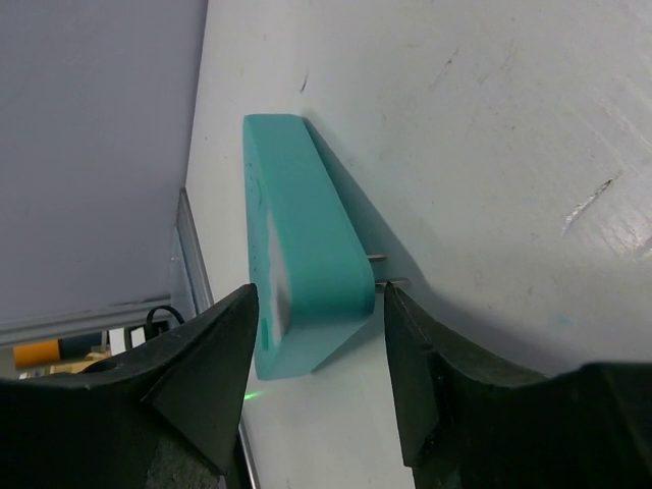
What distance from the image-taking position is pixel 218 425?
0.099 metres

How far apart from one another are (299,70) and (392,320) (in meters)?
0.161

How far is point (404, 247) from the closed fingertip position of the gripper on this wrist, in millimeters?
37

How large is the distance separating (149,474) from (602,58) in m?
0.125

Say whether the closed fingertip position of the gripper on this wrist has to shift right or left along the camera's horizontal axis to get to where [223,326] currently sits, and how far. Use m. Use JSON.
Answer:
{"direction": "left", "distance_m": 0.024}

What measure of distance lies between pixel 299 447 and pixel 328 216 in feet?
0.635

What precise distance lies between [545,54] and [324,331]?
107 millimetres

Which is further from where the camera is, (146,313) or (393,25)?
(146,313)

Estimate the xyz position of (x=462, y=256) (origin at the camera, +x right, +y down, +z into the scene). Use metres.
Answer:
(0.042, 0.004, 0.130)

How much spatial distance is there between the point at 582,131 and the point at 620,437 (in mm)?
84

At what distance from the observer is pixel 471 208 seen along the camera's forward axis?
0.412 ft

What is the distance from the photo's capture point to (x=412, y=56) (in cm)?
14.1

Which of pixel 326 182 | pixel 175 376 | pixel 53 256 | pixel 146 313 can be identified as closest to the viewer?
pixel 175 376

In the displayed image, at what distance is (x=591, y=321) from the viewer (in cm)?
9.6

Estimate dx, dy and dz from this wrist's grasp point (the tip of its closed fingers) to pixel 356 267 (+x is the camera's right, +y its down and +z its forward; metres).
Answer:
(0.013, -0.010, -0.011)

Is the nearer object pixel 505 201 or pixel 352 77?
pixel 505 201

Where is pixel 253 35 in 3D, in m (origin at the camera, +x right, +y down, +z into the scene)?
(-0.057, -0.145, 0.277)

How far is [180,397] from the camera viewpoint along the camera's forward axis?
76 mm

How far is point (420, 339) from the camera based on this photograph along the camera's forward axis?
0.091 meters

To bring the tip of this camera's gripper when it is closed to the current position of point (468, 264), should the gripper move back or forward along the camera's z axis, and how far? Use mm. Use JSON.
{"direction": "back", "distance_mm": 21}

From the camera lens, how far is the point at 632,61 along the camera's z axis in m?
0.084

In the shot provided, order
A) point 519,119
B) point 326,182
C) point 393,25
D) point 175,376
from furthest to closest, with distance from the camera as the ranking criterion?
point 326,182 > point 393,25 > point 519,119 > point 175,376

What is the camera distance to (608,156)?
0.293 ft

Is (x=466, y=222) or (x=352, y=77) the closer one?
(x=466, y=222)

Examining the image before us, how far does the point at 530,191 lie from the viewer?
107 millimetres

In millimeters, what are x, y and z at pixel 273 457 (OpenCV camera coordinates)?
(-49, 176, 324)
